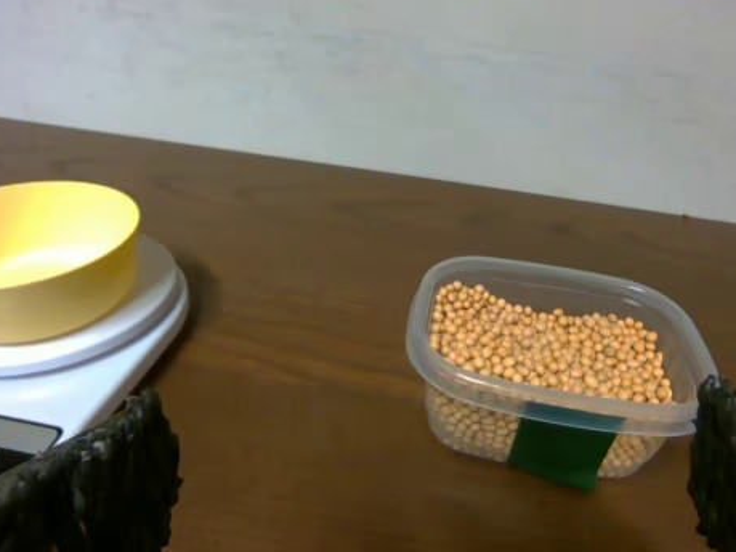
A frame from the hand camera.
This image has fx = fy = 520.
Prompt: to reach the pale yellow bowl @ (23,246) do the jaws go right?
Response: No

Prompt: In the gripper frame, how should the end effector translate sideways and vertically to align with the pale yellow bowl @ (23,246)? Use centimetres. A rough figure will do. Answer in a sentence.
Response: The sideways and vertical offset from the gripper's axis to the pale yellow bowl @ (23,246) is 26 cm to the left and 6 cm down.

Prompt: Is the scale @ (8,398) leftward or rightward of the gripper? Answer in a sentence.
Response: Relative to my fingers, the scale @ (8,398) is on my left.

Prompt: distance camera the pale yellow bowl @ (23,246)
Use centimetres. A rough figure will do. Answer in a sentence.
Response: By my estimate, the pale yellow bowl @ (23,246) is 33 cm from the camera.

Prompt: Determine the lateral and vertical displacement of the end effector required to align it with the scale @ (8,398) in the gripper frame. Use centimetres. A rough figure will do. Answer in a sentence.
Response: Aligning the claw with the scale @ (8,398) in the gripper's own frame takes 21 cm to the left and 10 cm down.

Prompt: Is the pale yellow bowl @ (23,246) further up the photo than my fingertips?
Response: Yes.

